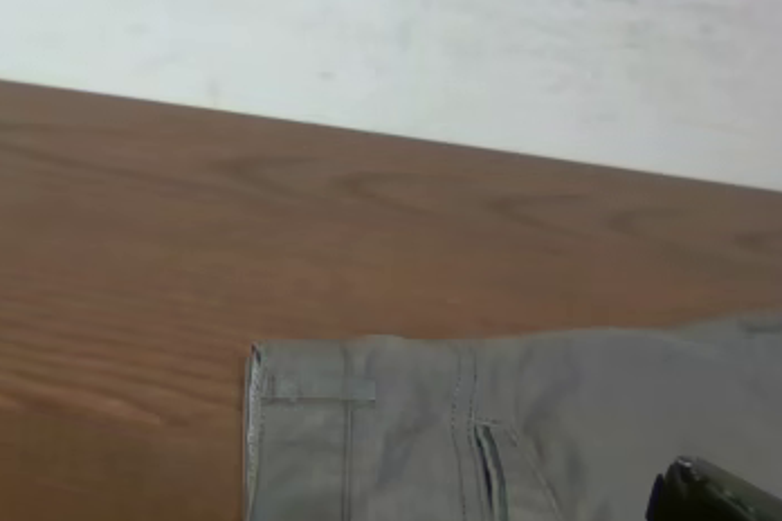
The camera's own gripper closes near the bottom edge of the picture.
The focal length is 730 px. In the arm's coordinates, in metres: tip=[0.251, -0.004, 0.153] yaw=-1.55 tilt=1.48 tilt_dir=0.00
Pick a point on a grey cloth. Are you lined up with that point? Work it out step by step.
Grey cloth: at (455, 461)
Spot straight below the gripper: below the image
Gap right in the image ≈ 0.094 m
Gap up in the image ≈ 0.162 m
Image right, in the arm's axes = (cos(yaw), sin(yaw)) = (cos(-1.55), sin(-1.55)) = (0.021, -1.000)
Image up, in the arm's axes = (-sin(yaw), cos(yaw)) = (1.000, 0.021)
Move = gap right × image right + gap up × image up = 0.094 × (0.021, -1.000) + 0.162 × (1.000, 0.021) = (0.164, -0.091) m
Target = tip + move = (0.251, -0.004) + (0.164, -0.091) = (0.415, -0.095) m
Distance to move = √(0.164² + (-0.091)²) = 0.188 m
Lined up (within 0.02 m)? 0.188 ≥ 0.02, so no
